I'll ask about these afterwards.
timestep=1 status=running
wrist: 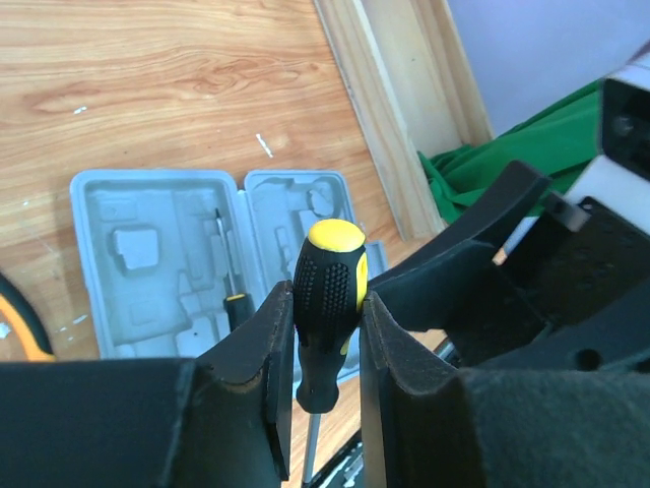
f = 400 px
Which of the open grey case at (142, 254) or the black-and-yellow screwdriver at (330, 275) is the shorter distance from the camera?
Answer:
The black-and-yellow screwdriver.
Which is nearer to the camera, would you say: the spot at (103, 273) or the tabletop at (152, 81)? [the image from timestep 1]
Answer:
The spot at (103, 273).
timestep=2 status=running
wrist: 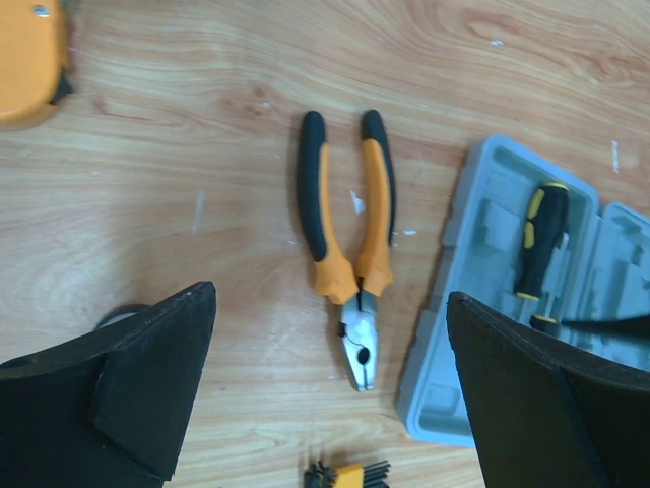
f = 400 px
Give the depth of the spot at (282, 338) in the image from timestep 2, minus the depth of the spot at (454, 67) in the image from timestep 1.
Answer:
-373 millimeters.
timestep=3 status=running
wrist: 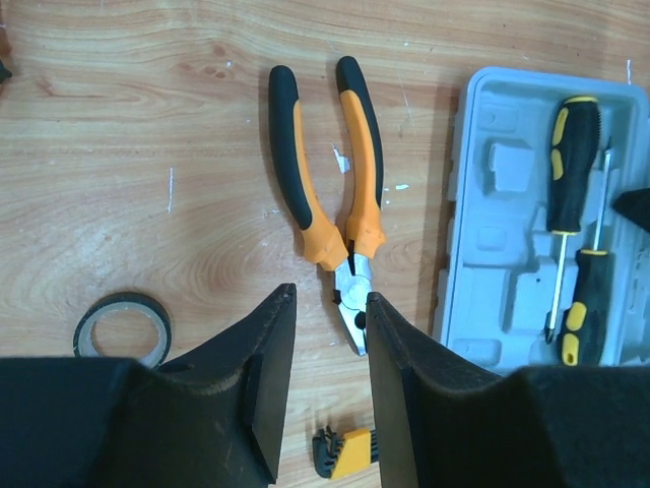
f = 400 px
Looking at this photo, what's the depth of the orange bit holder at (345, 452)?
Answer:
About 237 millimeters.
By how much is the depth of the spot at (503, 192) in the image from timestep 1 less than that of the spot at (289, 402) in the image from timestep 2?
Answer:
47 millimeters.
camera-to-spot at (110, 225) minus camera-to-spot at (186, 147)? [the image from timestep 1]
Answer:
About -57 millimeters.
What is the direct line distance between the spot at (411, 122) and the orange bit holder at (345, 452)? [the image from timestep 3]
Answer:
About 203 millimeters.
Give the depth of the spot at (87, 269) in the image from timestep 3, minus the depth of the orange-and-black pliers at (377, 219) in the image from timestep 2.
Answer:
-47 millimeters.
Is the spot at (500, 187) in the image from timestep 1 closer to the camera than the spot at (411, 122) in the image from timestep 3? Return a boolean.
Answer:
True
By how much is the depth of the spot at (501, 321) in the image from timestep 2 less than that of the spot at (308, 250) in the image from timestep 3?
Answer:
105 millimeters.
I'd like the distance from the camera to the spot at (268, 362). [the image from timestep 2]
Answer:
About 227 millimeters.
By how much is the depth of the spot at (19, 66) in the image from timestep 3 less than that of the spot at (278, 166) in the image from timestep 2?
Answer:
56 millimeters.
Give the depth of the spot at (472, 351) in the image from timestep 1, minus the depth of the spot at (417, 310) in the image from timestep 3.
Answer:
-56 millimeters.
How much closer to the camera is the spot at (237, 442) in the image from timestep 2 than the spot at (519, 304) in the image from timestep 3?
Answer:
47 millimeters.
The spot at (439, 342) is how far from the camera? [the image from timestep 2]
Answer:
About 259 millimeters.
